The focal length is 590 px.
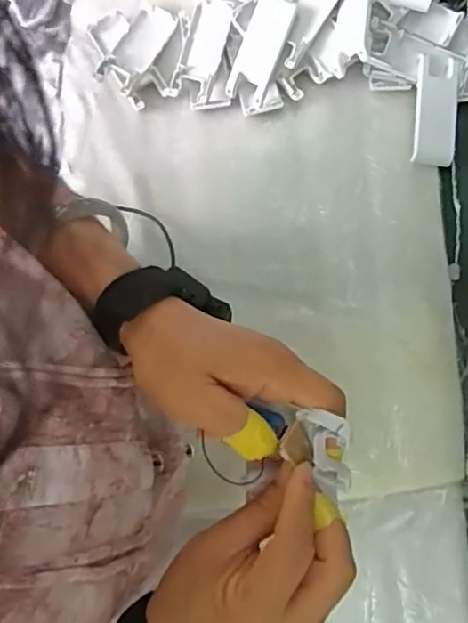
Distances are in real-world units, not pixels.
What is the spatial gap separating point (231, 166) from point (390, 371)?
0.796ft

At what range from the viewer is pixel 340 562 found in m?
0.29

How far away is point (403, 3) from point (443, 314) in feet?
0.97

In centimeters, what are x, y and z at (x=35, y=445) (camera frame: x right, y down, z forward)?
(-9.0, 6.1, 28.2)

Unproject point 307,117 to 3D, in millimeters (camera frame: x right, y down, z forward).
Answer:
(73, -190, 560)

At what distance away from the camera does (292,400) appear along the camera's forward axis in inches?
12.02

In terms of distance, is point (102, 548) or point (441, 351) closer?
point (102, 548)

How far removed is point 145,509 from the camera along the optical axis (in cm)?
34.4

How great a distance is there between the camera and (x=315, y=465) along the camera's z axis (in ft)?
1.03

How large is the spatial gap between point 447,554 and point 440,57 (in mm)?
451

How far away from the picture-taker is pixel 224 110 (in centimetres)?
56.8

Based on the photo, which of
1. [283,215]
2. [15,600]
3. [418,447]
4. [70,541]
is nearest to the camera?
[15,600]

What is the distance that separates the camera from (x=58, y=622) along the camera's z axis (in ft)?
0.90

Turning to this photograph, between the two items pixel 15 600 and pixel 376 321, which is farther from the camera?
pixel 376 321

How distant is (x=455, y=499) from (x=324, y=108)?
38.1 centimetres

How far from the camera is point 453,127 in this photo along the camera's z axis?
21.04 inches

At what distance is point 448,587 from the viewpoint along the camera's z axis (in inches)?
19.33

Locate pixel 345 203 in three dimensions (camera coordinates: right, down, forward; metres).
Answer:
(0.107, -0.103, 0.544)

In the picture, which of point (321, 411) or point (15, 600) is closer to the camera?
point (15, 600)

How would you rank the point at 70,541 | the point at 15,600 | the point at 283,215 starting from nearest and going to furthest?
the point at 15,600
the point at 70,541
the point at 283,215

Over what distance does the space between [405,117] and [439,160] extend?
2.11 inches

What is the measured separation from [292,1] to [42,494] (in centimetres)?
49.4

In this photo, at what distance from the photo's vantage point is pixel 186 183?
565 millimetres
